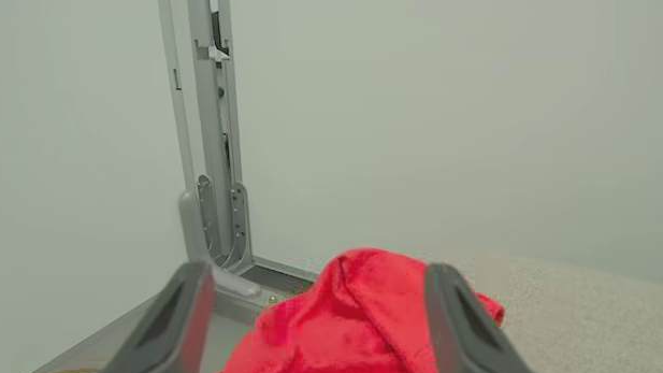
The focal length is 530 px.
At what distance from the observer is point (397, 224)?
90.5 cm

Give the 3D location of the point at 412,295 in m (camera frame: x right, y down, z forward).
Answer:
(0.055, 0.073, 0.352)

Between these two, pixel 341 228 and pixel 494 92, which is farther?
pixel 341 228

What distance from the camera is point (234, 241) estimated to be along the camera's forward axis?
1088 mm

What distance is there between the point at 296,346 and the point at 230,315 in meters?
0.751

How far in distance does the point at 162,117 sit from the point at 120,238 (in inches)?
8.51

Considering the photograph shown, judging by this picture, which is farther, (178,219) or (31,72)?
(178,219)

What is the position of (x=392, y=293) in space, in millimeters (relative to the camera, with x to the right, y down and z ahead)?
(42, 73, 354)

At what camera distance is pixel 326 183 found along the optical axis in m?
0.947

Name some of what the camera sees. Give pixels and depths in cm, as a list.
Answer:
- garment (319, 363): 29.9 cm

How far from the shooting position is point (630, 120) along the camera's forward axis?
689mm

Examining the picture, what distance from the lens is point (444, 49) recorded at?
0.777 m

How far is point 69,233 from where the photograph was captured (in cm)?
78.4

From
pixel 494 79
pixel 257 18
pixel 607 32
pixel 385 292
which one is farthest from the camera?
pixel 257 18

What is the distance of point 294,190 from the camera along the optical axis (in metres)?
0.989

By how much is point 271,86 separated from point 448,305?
0.874 meters

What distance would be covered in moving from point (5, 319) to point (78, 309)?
118 millimetres

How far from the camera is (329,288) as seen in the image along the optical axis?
378 mm
